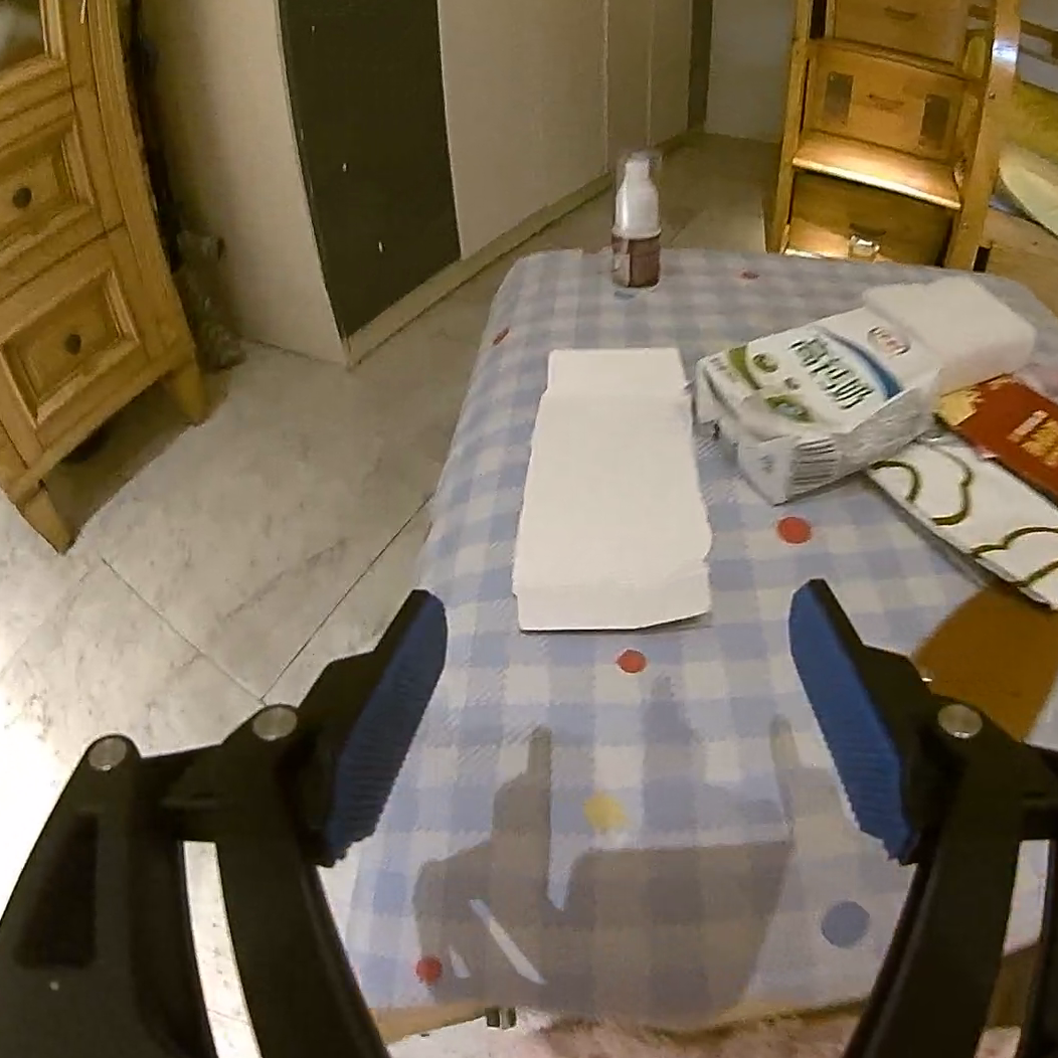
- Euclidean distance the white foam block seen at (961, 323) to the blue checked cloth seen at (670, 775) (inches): 10.7
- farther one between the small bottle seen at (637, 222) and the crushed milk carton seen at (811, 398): small bottle
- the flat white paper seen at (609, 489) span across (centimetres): 7.7
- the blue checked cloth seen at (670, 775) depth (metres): 0.172
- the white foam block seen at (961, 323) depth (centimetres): 29.7
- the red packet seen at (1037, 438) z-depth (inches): 10.5
